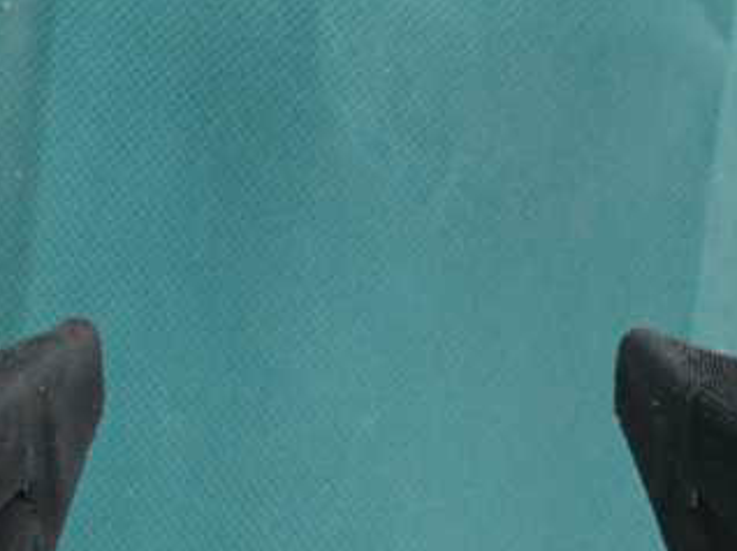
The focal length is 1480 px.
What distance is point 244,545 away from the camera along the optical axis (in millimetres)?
232

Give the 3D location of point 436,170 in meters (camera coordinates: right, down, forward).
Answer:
(0.011, -0.017, 0.238)

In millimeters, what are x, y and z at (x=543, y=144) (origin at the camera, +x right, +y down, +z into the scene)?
(28, -21, 240)

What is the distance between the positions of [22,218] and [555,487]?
0.312ft

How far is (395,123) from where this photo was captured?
9.33 inches

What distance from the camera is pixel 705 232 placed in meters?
0.244

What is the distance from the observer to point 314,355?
0.770 ft

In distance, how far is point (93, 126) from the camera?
23.1 centimetres

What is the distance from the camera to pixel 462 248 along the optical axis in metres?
0.238

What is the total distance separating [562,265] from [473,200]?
0.70 inches

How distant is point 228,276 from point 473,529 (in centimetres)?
5.7

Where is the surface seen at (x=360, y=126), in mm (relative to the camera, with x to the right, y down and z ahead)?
(-1, -24, 236)

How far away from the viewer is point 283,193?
234mm

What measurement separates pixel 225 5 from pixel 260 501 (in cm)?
7.9

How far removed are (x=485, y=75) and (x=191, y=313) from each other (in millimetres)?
61

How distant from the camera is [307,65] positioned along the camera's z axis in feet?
0.771

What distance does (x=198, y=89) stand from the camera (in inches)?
9.16

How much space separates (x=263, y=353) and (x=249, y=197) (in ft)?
0.081
